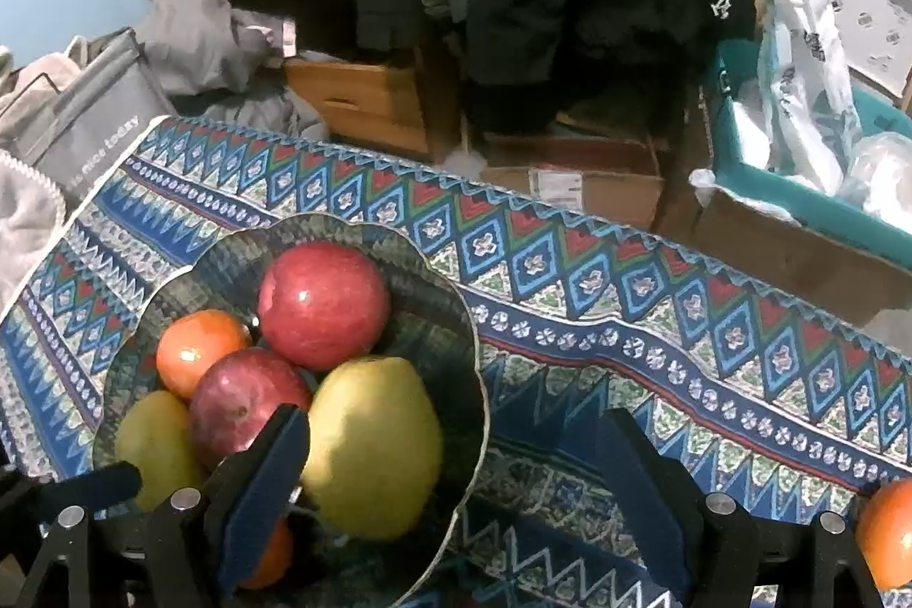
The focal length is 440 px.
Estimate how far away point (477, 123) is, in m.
0.718
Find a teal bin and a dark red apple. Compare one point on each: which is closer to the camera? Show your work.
Teal bin: at (748, 180), depth ≈ 31.5 cm
Dark red apple: at (324, 296), depth ≈ 20.4 cm
Comparison: 20.4 < 31.5
Closer: dark red apple
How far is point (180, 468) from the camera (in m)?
0.176
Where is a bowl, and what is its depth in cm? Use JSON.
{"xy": [339, 583], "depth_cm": 17.4}
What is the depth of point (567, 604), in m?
0.151
